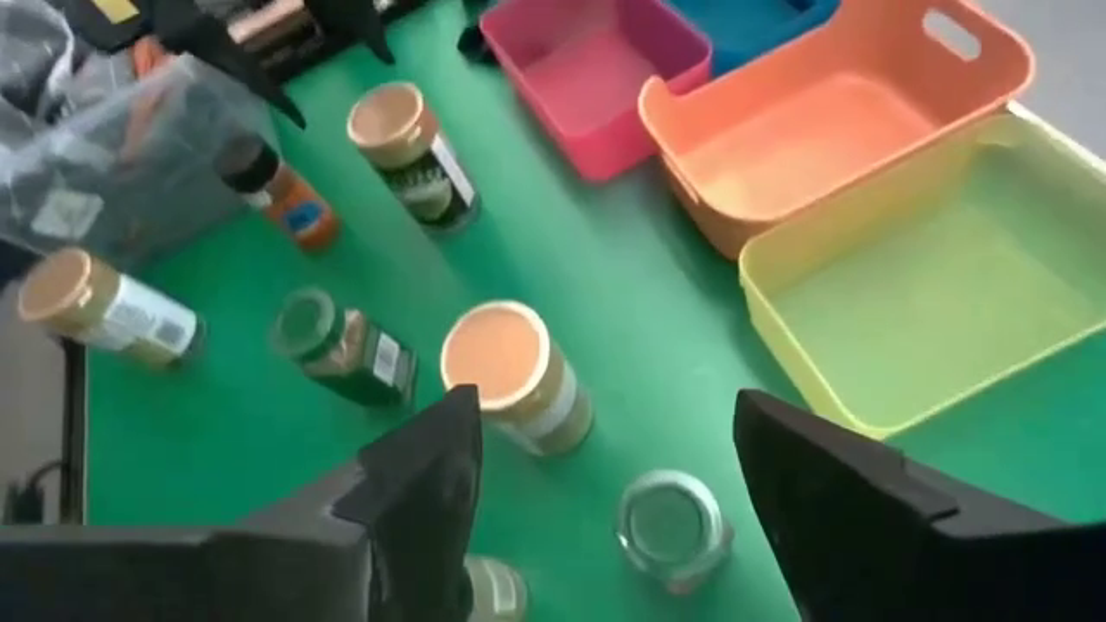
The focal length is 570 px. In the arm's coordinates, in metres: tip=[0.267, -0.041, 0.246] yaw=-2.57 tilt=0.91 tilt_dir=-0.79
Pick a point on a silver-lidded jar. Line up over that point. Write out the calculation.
Silver-lidded jar: pixel (674, 527)
Where the gripper would land: (676, 532)
Error right in the picture ≈ 0.000 m
Error up in the picture ≈ 0.001 m
Picture right, in the arm's axes = (cos(yaw), sin(yaw)) = (cos(-2.57), sin(-2.57)) = (-0.841, -0.541)
Picture up, in the arm's axes = (-sin(yaw), cos(yaw)) = (0.541, -0.841)
Move = error right × picture right + error up × picture up = 0.000 × (-0.841, -0.541) + 0.001 × (0.541, -0.841) = (0.001, -0.001) m
New position = tip + move = (0.267, -0.041) + (0.001, -0.001) = (0.268, -0.042) m
Distance to move = √(0.001² + (-0.001)²) = 0.001 m
Lined up before moving (within 0.02 m)? 0.001 < 0.02, so yes
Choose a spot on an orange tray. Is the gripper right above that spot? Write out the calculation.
Orange tray: pixel (778, 135)
Where the gripper would land: (676, 532)
Error right in the picture ≈ 0.098 m
Error up in the picture ≈ 0.296 m
Picture right, in the arm's axes = (cos(yaw), sin(yaw)) = (cos(-2.57), sin(-2.57)) = (-0.841, -0.541)
Picture up, in the arm's axes = (-sin(yaw), cos(yaw)) = (0.541, -0.841)
Move = error right × picture right + error up × picture up = 0.098 × (-0.841, -0.541) + 0.296 × (0.541, -0.841) = (0.078, -0.302) m
New position = tip + move = (0.267, -0.041) + (0.078, -0.302) = (0.345, -0.343) m
Distance to move = √(0.078² + (-0.302)²) = 0.312 m
Lined up (within 0.02 m)? 0.312 ≥ 0.02, so no
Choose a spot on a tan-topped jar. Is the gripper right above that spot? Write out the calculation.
Tan-topped jar: pixel (393, 128)
Where the gripper would land: (676, 532)
Error right in the picture ≈ -0.164 m
Error up in the picture ≈ 0.263 m
Picture right, in the arm's axes = (cos(yaw), sin(yaw)) = (cos(-2.57), sin(-2.57)) = (-0.841, -0.541)
Picture up, in the arm's axes = (-sin(yaw), cos(yaw)) = (0.541, -0.841)
Move = error right × picture right + error up × picture up = -0.164 × (-0.841, -0.541) + 0.263 × (0.541, -0.841) = (0.280, -0.132) m
New position = tip + move = (0.267, -0.041) + (0.280, -0.132) = (0.547, -0.173) m
Distance to move = √(0.280² + (-0.132)²) = 0.310 m
Lined up (within 0.02 m)? 0.310 ≥ 0.02, so no
